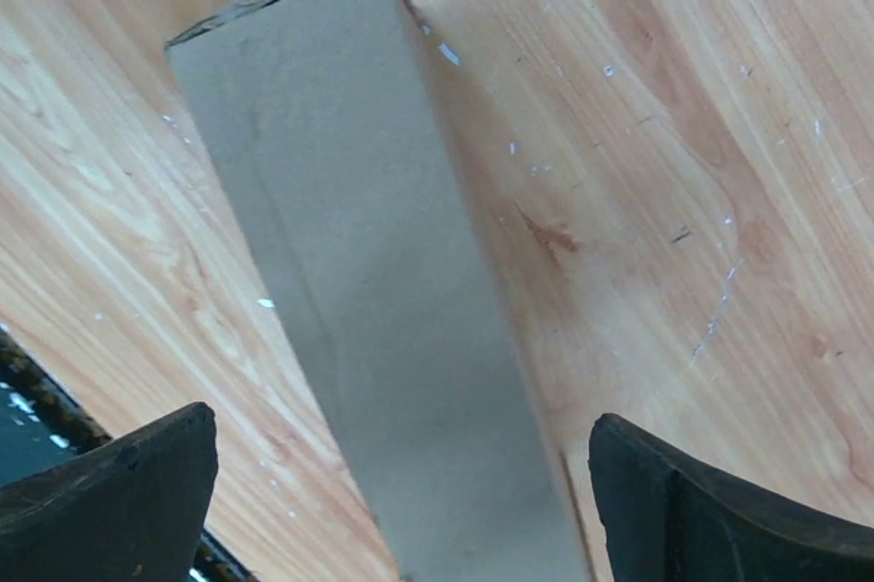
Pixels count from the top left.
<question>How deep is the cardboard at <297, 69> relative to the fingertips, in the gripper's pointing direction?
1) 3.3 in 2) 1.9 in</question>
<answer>2) 1.9 in</answer>
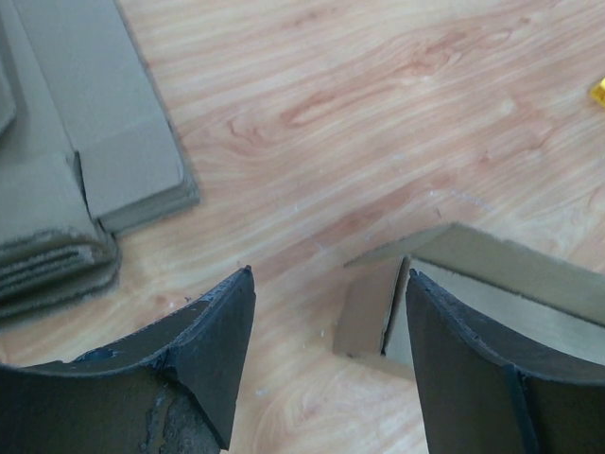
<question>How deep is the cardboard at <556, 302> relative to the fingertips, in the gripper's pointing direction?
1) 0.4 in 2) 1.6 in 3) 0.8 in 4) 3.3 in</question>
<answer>3) 0.8 in</answer>
